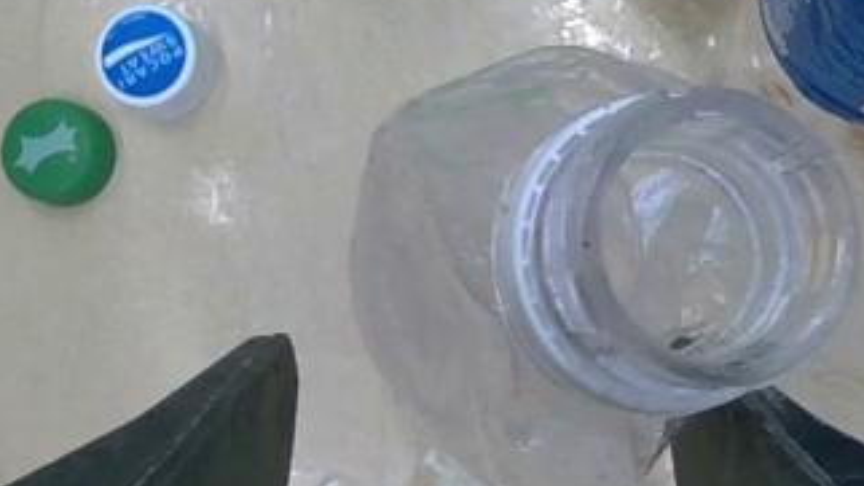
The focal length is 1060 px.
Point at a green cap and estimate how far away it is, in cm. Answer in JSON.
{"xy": [57, 143], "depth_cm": 29.2}
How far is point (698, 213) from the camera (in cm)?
8.7
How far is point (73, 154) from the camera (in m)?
0.292
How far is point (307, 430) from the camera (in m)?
0.294
